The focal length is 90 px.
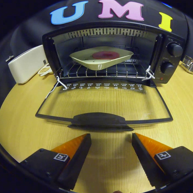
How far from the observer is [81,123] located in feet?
0.475

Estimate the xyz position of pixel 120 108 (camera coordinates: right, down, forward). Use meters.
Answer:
(0.051, 0.029, 0.189)

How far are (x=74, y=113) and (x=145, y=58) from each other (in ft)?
0.789

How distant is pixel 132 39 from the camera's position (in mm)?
250

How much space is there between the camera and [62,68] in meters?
0.234

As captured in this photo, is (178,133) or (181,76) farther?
(181,76)

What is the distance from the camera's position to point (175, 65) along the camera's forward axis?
0.151 m

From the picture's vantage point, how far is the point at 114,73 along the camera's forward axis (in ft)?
0.757

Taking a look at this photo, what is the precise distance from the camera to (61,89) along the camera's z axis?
253 millimetres

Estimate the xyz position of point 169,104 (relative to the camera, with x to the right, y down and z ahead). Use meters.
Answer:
(0.190, 0.022, 0.176)

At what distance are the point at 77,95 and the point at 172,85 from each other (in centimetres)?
31.7

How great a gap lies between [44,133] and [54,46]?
9.31 inches

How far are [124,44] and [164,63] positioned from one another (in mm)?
195

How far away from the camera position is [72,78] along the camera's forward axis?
255 millimetres

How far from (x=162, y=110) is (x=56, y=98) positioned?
0.270 metres

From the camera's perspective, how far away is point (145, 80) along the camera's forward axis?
0.221m

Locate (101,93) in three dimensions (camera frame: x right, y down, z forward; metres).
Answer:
(0.012, -0.010, 0.230)

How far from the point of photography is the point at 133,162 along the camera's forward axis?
0.098 meters

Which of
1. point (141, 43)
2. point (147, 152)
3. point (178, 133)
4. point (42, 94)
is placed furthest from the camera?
point (42, 94)

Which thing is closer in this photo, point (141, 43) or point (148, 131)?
point (148, 131)

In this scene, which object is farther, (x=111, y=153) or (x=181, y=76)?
(x=181, y=76)

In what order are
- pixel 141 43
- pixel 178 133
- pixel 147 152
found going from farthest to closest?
1. pixel 141 43
2. pixel 178 133
3. pixel 147 152

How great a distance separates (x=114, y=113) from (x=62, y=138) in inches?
4.98
